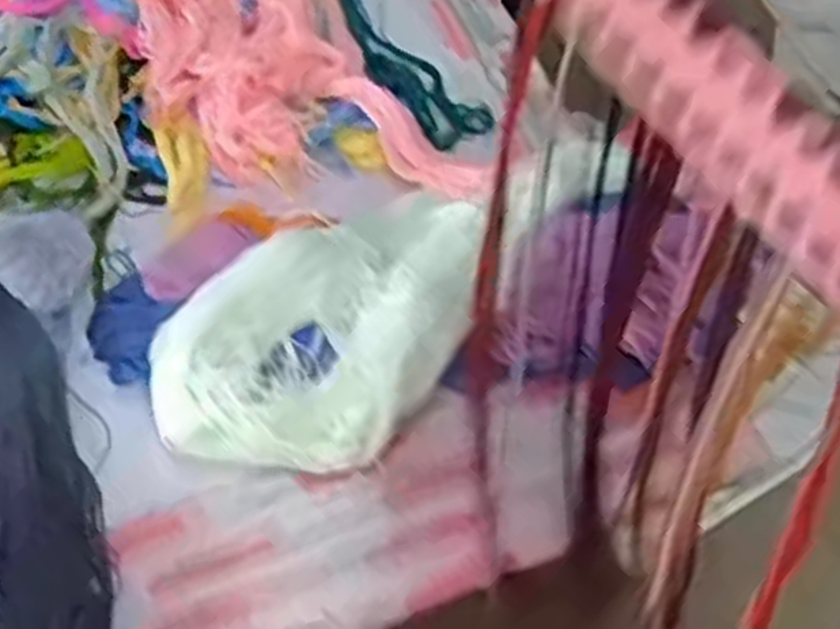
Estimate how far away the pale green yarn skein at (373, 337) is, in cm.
70.0
